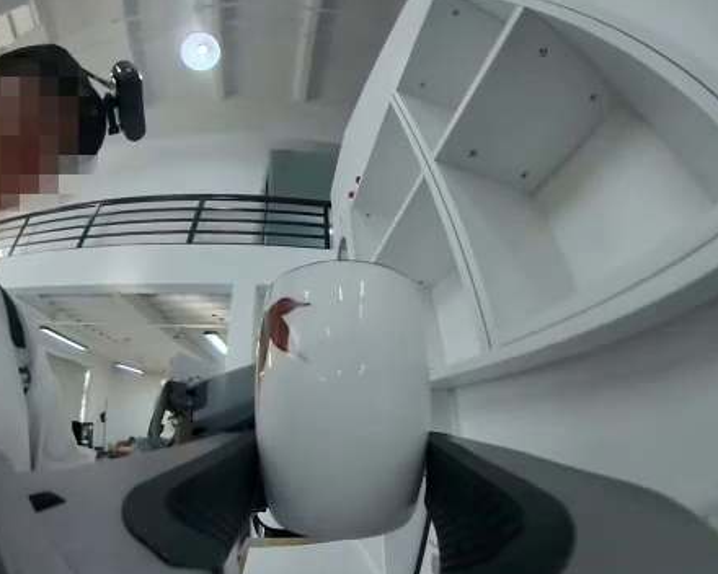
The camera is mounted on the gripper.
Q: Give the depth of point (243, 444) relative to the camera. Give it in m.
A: 0.070 m.
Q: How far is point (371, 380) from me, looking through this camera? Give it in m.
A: 0.070 m.
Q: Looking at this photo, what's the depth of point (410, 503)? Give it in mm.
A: 71 mm.
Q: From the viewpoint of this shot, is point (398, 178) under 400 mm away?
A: No.
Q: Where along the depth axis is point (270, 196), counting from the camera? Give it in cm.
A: 300.2 cm.
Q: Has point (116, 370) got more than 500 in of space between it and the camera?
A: No.
